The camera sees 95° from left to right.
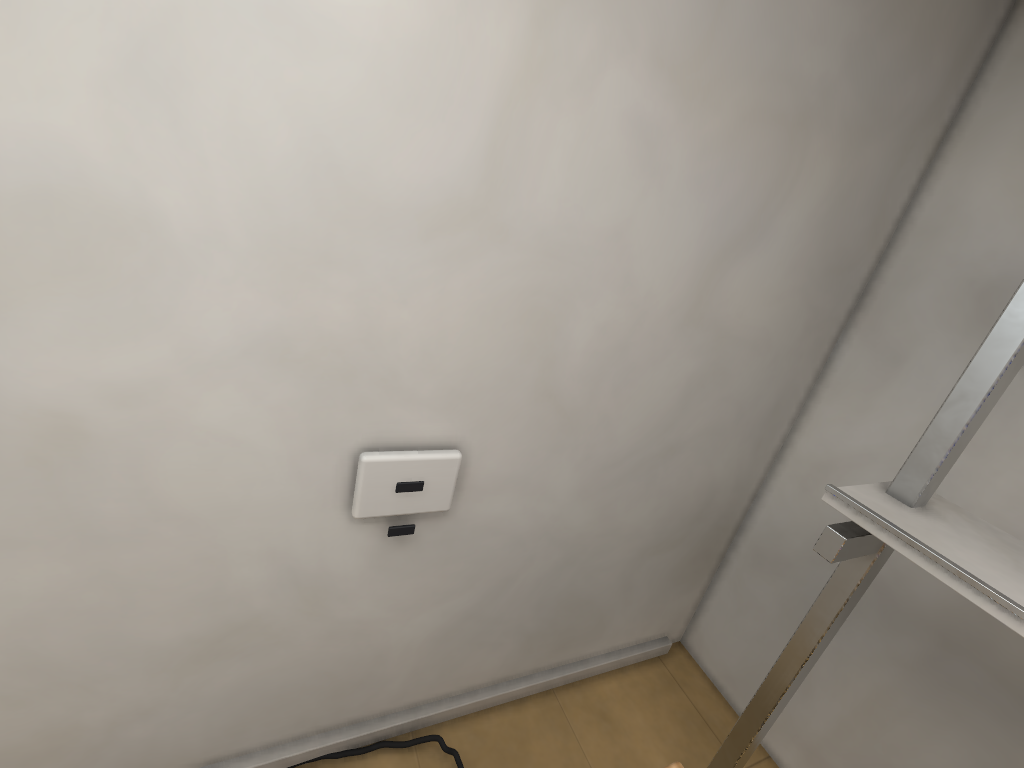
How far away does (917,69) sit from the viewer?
1.120 m

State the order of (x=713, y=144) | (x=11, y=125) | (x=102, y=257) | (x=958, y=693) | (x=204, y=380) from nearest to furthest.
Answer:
(x=11, y=125)
(x=102, y=257)
(x=204, y=380)
(x=713, y=144)
(x=958, y=693)

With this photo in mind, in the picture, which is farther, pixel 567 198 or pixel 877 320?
pixel 877 320

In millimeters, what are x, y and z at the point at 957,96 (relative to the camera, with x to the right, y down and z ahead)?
(1148, -741, 1216)

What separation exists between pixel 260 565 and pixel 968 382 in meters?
1.398

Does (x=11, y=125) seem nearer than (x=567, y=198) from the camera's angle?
Yes

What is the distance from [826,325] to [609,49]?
3.495 feet

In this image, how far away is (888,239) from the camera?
4.463 ft

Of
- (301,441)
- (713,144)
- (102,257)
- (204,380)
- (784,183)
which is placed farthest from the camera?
(784,183)

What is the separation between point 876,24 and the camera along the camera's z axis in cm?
101.7

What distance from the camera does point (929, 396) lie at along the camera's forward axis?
1.270 metres

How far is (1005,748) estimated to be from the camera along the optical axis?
1.115 meters

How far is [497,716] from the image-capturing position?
152.1cm

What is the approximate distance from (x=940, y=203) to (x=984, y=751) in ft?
4.534

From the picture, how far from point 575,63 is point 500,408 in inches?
26.29

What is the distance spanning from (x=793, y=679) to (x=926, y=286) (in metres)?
1.079

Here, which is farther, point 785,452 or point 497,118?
point 785,452

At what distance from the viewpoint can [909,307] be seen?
131.7 cm

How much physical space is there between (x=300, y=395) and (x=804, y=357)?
1415 mm

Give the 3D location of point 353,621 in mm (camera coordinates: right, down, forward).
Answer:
(-392, 588, 1168)

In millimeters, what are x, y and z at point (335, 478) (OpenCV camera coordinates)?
(-363, 194, 970)

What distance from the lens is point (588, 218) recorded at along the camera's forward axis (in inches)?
37.10

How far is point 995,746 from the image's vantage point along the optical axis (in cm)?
113.0
